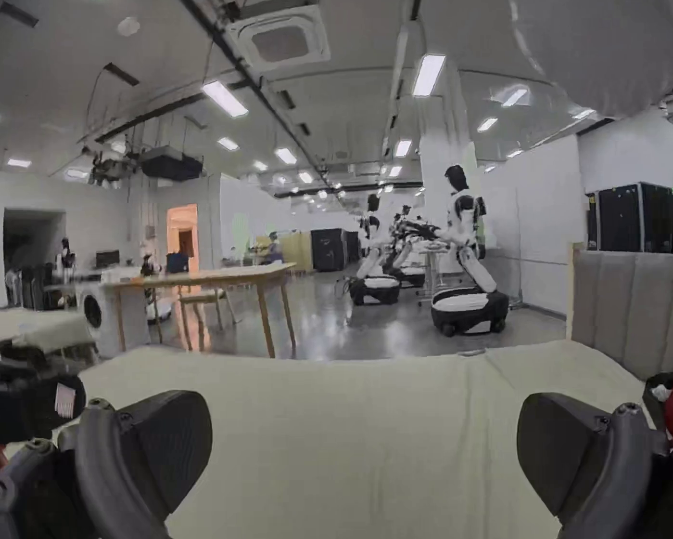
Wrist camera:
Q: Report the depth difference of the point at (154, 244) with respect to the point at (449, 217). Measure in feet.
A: by 14.7 feet
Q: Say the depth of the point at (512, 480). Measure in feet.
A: Roughly 1.0 feet from the viewpoint.
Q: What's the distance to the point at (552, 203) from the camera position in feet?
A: 6.7 feet, roughly.
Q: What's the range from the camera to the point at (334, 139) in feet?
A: It's 29.0 feet away.
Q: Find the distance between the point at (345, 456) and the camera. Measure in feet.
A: Roughly 1.5 feet from the viewpoint.
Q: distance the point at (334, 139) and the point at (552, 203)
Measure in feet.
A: It's about 26.6 feet.
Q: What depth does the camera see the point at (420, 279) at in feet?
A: It's about 15.3 feet away.
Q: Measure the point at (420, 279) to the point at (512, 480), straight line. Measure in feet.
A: About 14.8 feet, straight-line.
